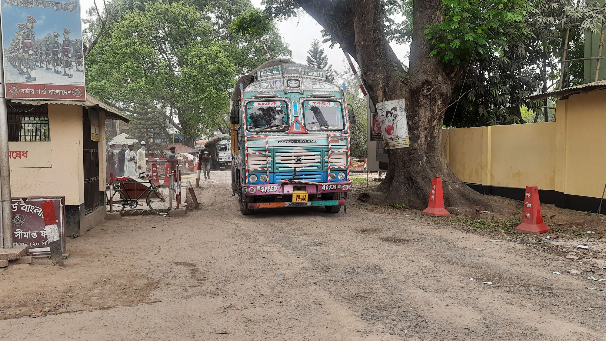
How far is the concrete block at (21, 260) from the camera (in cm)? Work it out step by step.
Endpoints: (9, 261), (32, 261)
Real size ≈ 31.7 cm
Size in pixels = 32 - 9 = 23 px
Focal length ≈ 450 px
Depth = focal length × real size / size in pixels = 450 × 31.7 / 23 = 620.2 cm
